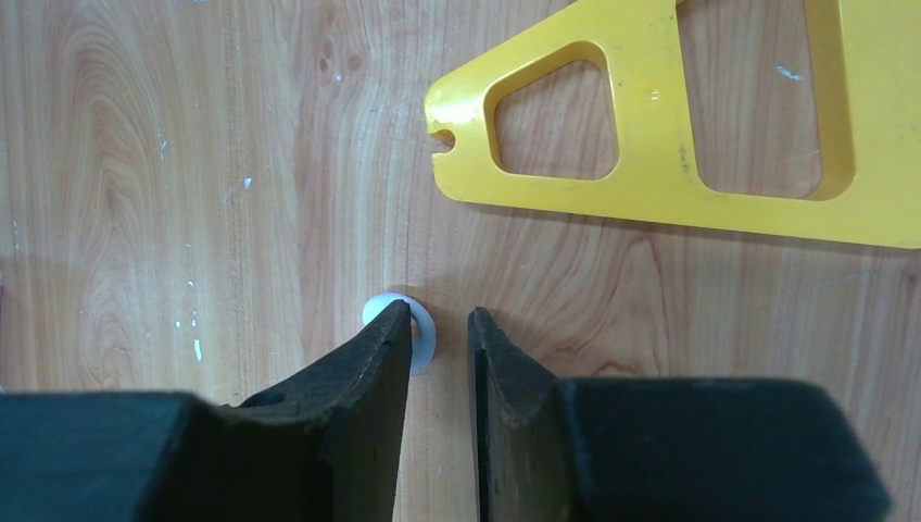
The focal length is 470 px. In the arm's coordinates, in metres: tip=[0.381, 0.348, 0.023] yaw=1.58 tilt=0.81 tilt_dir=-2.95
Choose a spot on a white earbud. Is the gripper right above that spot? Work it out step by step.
White earbud: at (423, 339)
Spot straight below the gripper: (442, 310)
Gap right in the image ≈ -0.006 m
Gap up in the image ≈ -0.010 m
Image right, in the arm's axes = (cos(yaw), sin(yaw)) = (cos(1.58), sin(1.58)) = (-0.009, 1.000)
Image up, in the arm's axes = (-sin(yaw), cos(yaw)) = (-1.000, -0.009)
Move = gap right * image right + gap up * image up = -0.006 * (-0.009, 1.000) + (-0.010) * (-1.000, -0.009) = (0.010, -0.006) m
Target = tip + move = (0.381, 0.348) + (0.010, -0.006) = (0.391, 0.342) m
Length of the move = sqrt(0.010^2 + (-0.006)^2) = 0.012 m
Lined up (within 0.02 m)? 0.012 < 0.02, so yes
